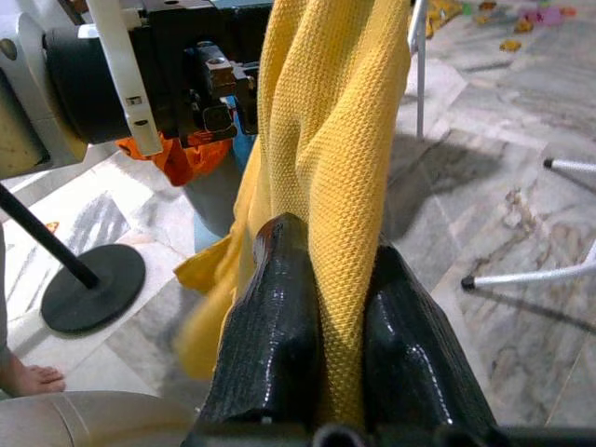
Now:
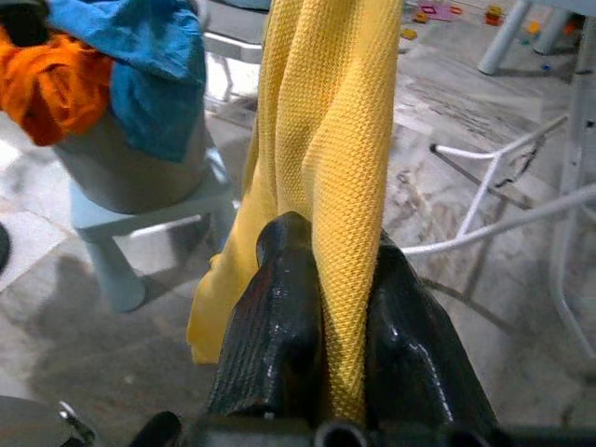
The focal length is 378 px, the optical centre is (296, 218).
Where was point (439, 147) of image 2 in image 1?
[555, 162]
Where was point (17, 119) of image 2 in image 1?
[161, 166]
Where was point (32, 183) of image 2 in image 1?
[160, 218]
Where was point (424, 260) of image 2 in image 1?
[544, 288]
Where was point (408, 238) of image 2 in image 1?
[523, 263]
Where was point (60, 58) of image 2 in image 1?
hidden
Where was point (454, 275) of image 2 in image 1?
[587, 305]
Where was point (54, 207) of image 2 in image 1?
[178, 237]
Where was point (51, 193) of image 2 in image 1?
[175, 225]
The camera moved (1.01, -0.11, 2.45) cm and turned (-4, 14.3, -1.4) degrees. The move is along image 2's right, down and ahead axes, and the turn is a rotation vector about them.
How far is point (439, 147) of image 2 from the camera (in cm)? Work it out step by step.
Match in image 1: (555, 162)
Lens distortion: small
Without the rotation = (555, 162) rotated by (4, -14.3, 1.4) degrees = (438, 148)
Shift in x = 438 - 439 = -1 px, too small to triangulate
Estimated depth: about 123.3 cm
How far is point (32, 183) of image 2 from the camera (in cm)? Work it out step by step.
Match in image 1: (160, 218)
Lens distortion: small
Without the rotation = (160, 218) rotated by (4, -14.3, 1.4) degrees = (40, 185)
Shift in x = 40 - 32 = 8 px, too small to triangulate
Estimated depth: about 106.6 cm
